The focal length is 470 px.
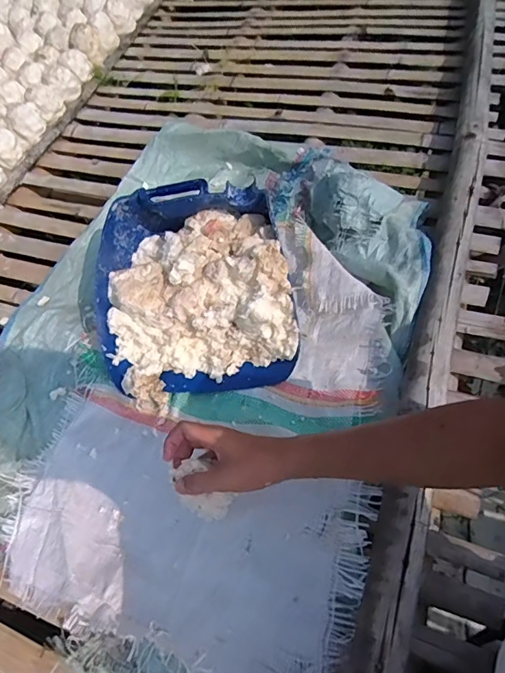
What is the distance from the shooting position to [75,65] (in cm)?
119.1

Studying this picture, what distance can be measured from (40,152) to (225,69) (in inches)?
19.54

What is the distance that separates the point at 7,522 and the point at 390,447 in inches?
20.66

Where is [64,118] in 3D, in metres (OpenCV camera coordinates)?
(-0.465, -0.539, 1.158)

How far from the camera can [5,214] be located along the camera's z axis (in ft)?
3.379

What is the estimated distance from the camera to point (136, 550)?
23.99 inches

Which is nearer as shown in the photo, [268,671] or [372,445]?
[372,445]

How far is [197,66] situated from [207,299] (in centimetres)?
80.3

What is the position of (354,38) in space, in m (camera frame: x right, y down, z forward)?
(0.247, -0.725, 1.139)

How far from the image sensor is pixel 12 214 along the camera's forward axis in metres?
1.026

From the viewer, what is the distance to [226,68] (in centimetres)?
117.3

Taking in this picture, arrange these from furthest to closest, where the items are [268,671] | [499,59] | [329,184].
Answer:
[499,59] → [329,184] → [268,671]

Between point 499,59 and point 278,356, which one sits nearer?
point 278,356

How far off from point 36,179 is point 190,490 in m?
0.885

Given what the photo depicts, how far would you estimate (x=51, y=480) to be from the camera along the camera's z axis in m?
0.662

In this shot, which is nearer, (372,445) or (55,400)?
(372,445)

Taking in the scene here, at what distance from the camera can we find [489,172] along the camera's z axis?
2.828ft

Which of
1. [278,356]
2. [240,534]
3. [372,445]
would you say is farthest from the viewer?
[278,356]

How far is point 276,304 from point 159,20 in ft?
3.853

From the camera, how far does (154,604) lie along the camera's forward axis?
56.5 centimetres

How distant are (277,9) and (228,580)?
1.423 m

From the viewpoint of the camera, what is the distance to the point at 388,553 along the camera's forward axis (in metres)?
0.508

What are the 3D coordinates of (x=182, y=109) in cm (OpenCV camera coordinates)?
(-17.1, -55.2, 113.8)
